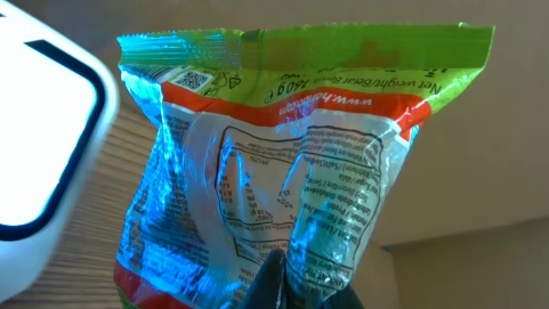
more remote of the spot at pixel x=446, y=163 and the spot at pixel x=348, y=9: spot at pixel x=446, y=163
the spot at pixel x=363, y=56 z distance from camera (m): 0.10
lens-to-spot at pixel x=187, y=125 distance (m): 0.12
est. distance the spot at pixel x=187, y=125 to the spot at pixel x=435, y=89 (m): 0.08
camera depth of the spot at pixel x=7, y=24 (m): 0.16
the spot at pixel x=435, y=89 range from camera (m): 0.09
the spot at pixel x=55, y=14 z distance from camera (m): 0.24
